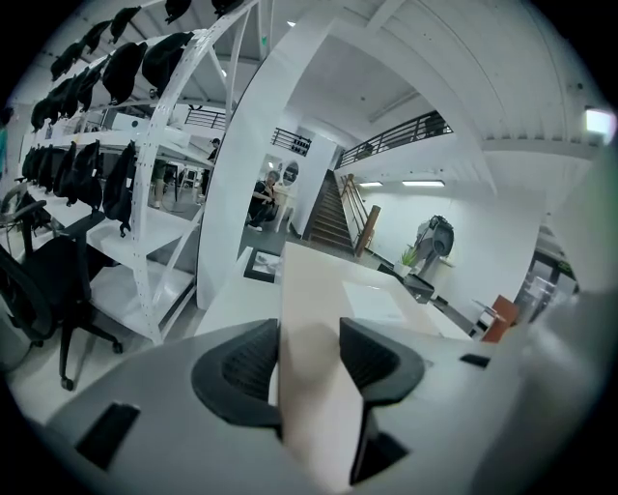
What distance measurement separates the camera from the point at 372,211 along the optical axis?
3247 mm

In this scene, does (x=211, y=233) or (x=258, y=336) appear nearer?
(x=258, y=336)

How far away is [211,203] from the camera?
2.464ft

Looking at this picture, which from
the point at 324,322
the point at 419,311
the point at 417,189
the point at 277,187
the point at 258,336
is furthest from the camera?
the point at 417,189

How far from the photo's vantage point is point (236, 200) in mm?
826

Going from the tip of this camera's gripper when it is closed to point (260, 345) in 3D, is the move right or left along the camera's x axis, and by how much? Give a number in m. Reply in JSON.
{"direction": "left", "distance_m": 0.036}

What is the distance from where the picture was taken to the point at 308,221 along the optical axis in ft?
9.796

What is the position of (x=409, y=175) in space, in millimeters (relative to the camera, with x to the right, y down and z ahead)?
(2867, -2070, 3397)

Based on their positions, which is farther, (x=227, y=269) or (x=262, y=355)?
(x=227, y=269)

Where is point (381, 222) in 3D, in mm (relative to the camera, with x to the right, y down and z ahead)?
(2351, -822, 4361)

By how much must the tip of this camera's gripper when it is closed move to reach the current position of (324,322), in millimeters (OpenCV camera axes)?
(5, 7, 1)

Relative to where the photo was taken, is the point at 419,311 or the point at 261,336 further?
the point at 419,311

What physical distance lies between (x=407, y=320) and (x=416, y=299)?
474 millimetres

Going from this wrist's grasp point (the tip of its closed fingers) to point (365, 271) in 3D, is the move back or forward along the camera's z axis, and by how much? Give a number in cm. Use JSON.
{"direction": "forward", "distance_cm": 8.3}

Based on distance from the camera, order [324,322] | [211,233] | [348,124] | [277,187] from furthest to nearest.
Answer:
[348,124]
[277,187]
[211,233]
[324,322]

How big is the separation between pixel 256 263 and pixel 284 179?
3.444m

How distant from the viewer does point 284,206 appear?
9.277 feet

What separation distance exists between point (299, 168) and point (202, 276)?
3.075 metres

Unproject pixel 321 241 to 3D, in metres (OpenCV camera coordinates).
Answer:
(0.287, -0.167, 3.368)

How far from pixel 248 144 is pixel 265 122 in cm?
17.3

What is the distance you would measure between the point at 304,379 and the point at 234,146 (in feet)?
3.243

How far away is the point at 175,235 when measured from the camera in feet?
2.121

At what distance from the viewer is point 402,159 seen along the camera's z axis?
2.885 metres

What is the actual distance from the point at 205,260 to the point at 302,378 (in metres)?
1.048

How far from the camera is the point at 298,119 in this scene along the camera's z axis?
5040 millimetres

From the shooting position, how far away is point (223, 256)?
913 mm

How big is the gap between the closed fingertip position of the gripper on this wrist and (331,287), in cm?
3.7
